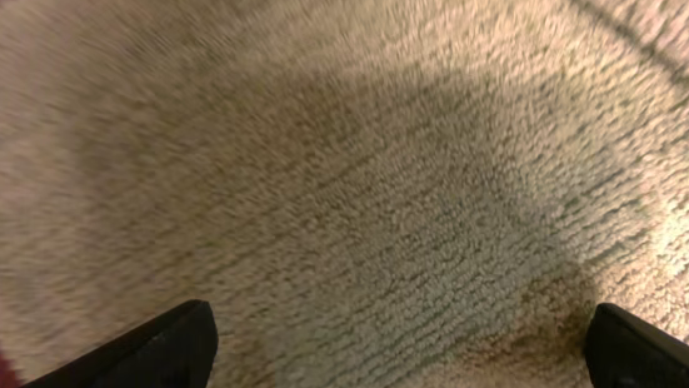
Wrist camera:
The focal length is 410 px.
Robot self-check: advance 4 centimetres in gripper direction; still short of the cloth located at column 402, row 149?
No
Tell me how to nudge the arm so it's aiming right at the cloth located at column 402, row 149. I need it in cm. Number only. Positive means right and up.
(0, 3)
